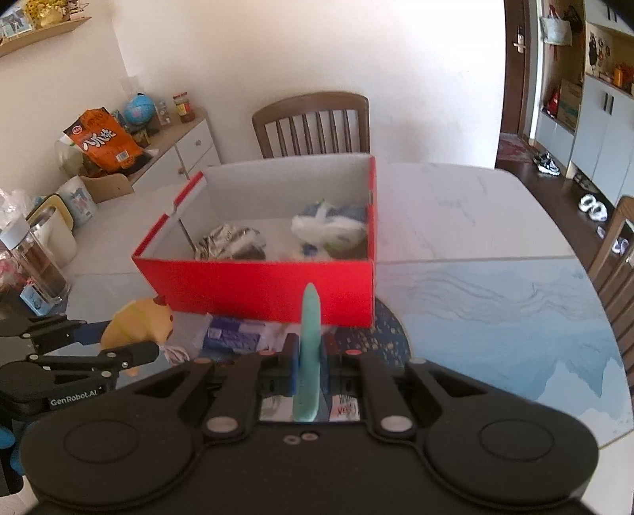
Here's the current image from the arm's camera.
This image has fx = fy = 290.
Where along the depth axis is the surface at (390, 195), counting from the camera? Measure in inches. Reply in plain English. Its depth is about 19.3 inches.
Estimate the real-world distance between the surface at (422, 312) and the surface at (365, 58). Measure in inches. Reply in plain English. About 40.3 inches.
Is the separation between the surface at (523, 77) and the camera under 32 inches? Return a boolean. False
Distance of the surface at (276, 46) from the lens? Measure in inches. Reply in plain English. I'd estimate 34.7 inches.
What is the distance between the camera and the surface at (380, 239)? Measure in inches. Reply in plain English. Depth: 16.5 inches.
